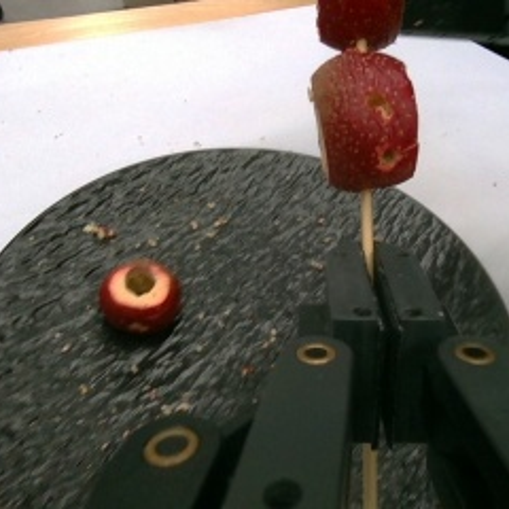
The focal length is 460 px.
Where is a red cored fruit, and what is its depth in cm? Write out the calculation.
Pixel: (363, 92)
Edges: (356, 50), (378, 186)
Span in the image = √((378 − 356)² + (186 − 50)²) = 138 px
Real span ≈ 2.4 cm
Distance from the camera = focal length × real span / span in the image = 460 × 2.4 / 138 = 8.0 cm
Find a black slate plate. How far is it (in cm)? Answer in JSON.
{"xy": [58, 384], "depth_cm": 15.5}
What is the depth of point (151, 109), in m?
0.304
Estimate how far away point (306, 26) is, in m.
0.443
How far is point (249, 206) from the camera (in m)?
0.234
